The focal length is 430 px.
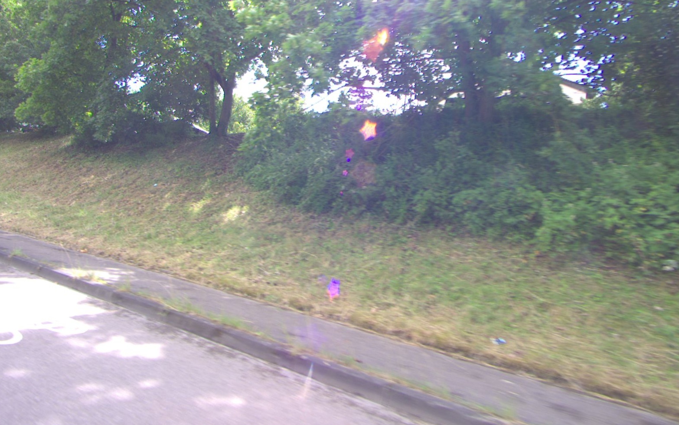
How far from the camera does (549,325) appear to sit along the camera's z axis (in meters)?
5.50

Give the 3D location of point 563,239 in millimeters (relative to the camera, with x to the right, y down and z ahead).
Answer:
(3727, 439, 7176)

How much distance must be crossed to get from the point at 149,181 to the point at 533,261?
11.7 metres

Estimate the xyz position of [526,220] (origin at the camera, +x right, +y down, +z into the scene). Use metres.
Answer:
(3.15, 0.14, 7.25)

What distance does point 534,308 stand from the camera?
19.2 feet

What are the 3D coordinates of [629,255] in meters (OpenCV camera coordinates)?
(4.33, 0.62, 6.43)

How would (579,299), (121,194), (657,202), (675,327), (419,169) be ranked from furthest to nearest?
(121,194) > (419,169) > (657,202) > (579,299) > (675,327)

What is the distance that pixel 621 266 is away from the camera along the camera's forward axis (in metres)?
6.45

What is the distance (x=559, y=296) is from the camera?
19.6ft

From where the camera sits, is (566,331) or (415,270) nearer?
(566,331)

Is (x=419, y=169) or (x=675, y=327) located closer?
(x=675, y=327)

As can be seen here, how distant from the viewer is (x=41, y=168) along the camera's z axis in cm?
1766

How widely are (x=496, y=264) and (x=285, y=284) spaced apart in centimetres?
342

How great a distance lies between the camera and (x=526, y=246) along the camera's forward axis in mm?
7291

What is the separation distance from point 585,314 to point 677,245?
5.12 ft

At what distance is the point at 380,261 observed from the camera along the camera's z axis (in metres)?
7.39

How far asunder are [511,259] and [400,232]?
2206mm

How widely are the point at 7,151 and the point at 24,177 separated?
26.1 feet

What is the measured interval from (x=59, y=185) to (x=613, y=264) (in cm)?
1661

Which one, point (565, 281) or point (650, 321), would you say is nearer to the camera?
point (650, 321)

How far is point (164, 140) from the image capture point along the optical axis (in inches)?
701

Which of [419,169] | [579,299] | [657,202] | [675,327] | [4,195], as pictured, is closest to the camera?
[675,327]

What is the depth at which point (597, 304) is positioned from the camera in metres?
5.78
